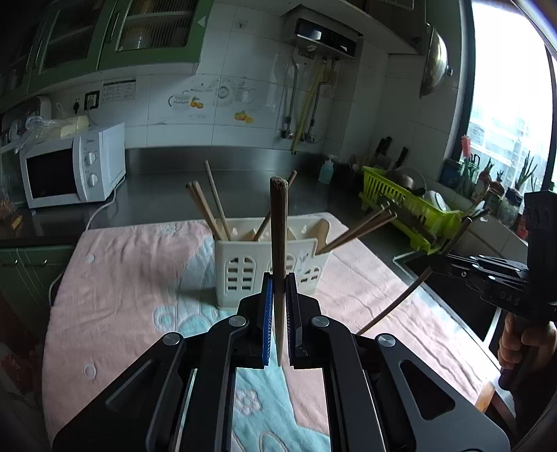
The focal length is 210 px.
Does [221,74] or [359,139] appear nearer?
[221,74]

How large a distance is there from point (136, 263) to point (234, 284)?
0.239 metres

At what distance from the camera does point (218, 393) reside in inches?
1.70

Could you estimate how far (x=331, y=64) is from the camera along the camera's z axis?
885 millimetres

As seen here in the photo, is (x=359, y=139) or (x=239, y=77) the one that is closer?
(x=239, y=77)

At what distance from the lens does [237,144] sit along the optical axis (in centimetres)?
102.5

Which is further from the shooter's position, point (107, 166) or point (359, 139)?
point (359, 139)

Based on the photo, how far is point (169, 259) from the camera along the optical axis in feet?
1.338

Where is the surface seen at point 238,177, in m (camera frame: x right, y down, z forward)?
(-0.193, -0.222, 0.967)

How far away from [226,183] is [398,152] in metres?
0.899

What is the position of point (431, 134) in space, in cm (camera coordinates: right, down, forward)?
(73.9, -44.3, 79.4)

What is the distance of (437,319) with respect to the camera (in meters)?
0.369

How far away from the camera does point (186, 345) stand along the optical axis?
66 mm

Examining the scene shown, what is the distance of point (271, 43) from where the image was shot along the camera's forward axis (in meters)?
0.781

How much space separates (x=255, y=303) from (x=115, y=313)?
0.334 m

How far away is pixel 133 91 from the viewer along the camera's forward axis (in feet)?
2.135

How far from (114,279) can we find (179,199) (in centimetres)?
40.4
